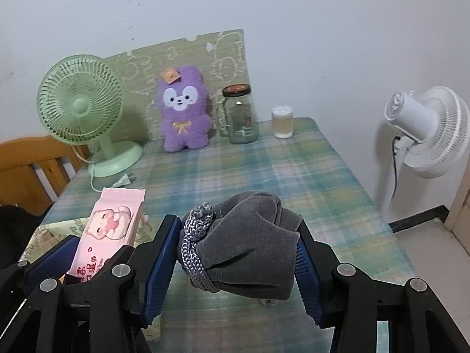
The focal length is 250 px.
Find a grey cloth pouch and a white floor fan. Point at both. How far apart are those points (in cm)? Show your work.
Grey cloth pouch: pixel (247, 253), depth ≈ 9.3 cm
White floor fan: pixel (433, 121), depth ≈ 55.5 cm
Difference across the image ≈ 58.3 cm
Depth difference = 55.5 − 9.3 = 46.2 cm
Distance = √(difference across the image² + depth difference²) = √(58.3² + 46.2²) = 74.4 cm
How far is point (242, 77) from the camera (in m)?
0.69
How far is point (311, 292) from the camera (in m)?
0.08
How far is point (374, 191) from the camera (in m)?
0.93
